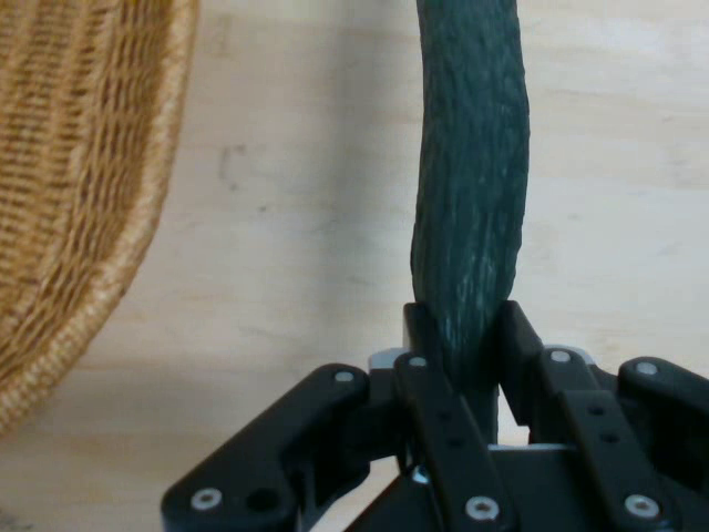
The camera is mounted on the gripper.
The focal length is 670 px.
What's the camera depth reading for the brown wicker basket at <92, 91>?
Roughly 287 mm.
